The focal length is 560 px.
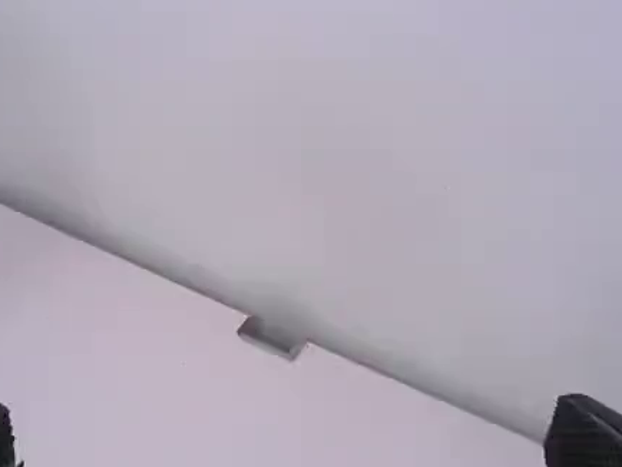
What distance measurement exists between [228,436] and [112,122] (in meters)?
0.330

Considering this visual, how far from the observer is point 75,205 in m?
0.657

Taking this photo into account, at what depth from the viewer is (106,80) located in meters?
0.545

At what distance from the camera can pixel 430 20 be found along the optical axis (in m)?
0.394

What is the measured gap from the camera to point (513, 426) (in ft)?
1.732

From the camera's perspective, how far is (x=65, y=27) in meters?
0.535

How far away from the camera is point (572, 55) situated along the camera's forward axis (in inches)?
14.55

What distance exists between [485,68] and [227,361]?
1.106 feet

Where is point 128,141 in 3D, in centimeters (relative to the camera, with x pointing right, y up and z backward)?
(-18.9, 9.6, -57.1)

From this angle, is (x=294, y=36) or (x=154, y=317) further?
(x=154, y=317)

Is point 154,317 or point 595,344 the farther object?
point 154,317

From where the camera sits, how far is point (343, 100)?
450mm

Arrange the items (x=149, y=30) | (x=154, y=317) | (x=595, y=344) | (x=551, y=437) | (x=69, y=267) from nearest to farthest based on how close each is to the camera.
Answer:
(x=551, y=437), (x=595, y=344), (x=149, y=30), (x=154, y=317), (x=69, y=267)

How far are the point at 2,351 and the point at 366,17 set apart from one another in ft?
1.404

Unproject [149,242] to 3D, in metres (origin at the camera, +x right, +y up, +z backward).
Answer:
(-0.184, -0.011, -0.632)

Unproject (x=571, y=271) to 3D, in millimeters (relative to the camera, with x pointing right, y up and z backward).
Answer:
(197, -29, -438)

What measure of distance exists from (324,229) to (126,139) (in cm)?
22.9

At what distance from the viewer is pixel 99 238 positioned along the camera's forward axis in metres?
0.666

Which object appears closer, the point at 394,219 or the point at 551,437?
the point at 551,437

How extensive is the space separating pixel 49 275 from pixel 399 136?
396 millimetres

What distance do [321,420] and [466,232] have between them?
7.94 inches

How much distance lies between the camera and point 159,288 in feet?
1.956

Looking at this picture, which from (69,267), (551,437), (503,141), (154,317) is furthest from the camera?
(69,267)
